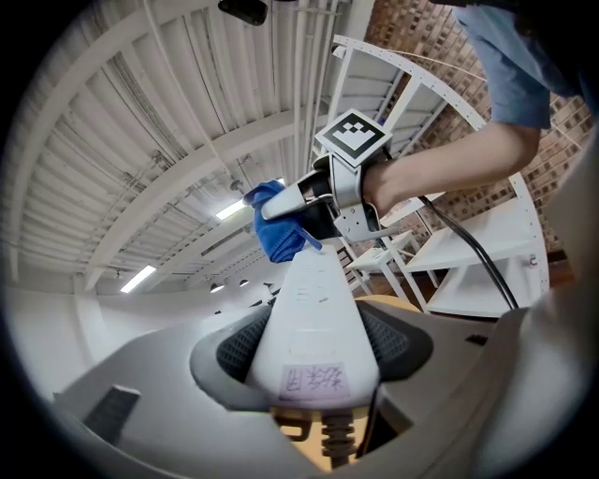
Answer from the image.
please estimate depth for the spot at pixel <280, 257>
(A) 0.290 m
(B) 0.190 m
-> (B)
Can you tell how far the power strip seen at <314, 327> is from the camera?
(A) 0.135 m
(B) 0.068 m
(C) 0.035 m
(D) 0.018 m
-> (B)
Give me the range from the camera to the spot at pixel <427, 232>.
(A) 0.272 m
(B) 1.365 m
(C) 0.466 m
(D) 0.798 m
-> (B)
